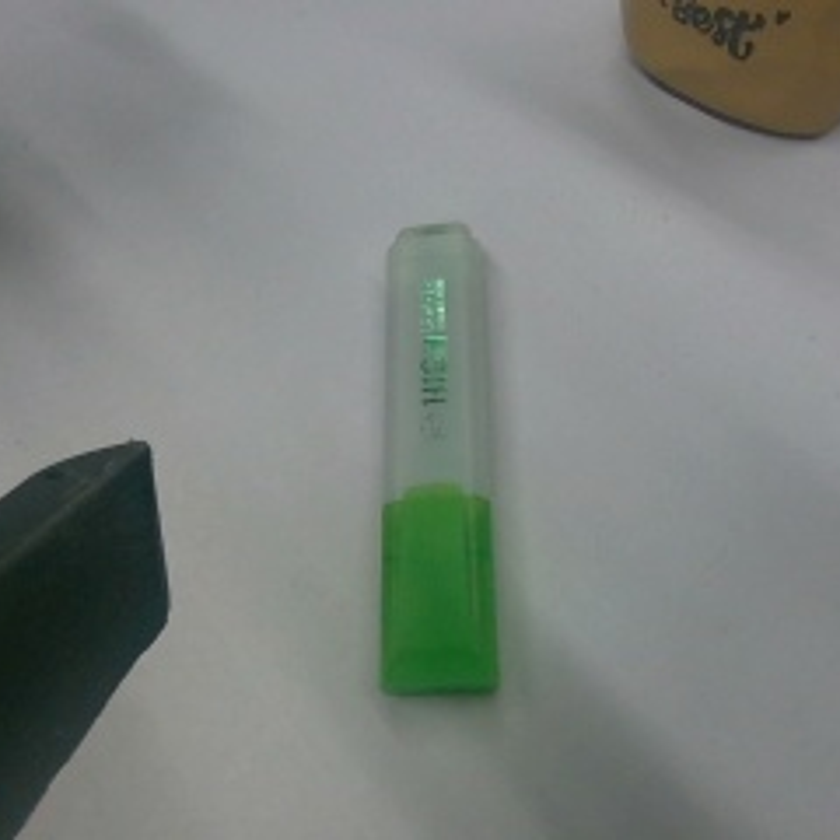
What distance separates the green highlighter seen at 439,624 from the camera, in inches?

Approximately 6.0 inches

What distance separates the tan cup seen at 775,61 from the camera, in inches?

Approximately 7.9 inches

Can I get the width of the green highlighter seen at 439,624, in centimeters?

Approximately 2.3 centimeters

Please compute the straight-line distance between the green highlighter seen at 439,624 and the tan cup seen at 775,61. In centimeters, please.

Approximately 16.9 centimeters

